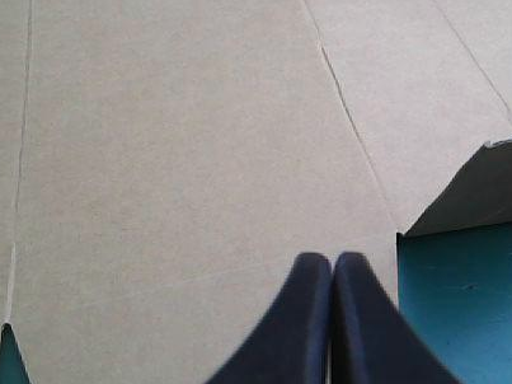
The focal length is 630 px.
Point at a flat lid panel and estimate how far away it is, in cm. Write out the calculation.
Location: (173, 112)
Edge pixels: (20, 215), (332, 84)
Apparent size = √((332 − 20)² + (215 − 84)²) = 338 px
True size ≈ 19.2 cm
Distance = focal length × true size / apparent size = 630 × 19.2 / 338 = 35.8 cm
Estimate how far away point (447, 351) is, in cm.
28.3
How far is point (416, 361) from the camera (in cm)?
8.2
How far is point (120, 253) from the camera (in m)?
0.31
